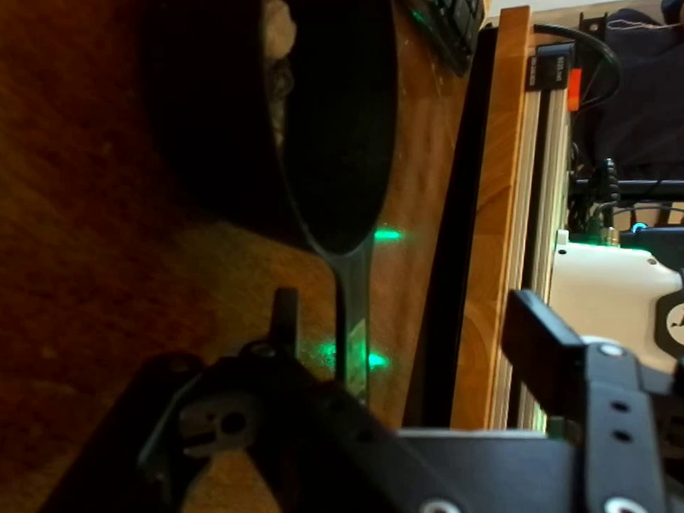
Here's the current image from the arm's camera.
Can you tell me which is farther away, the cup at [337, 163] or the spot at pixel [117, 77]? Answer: the cup at [337, 163]
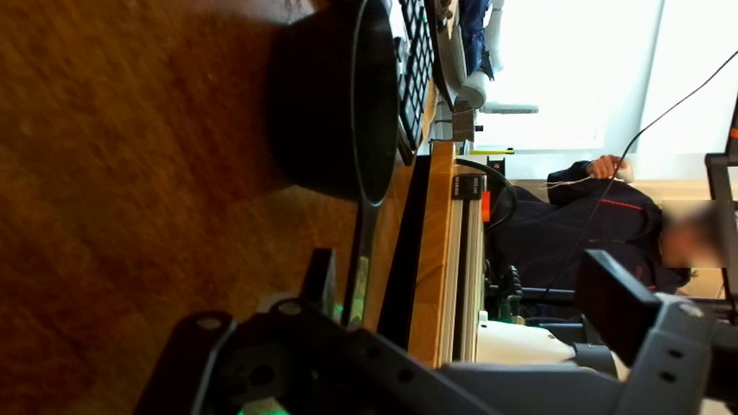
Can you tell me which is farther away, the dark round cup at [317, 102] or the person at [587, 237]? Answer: the person
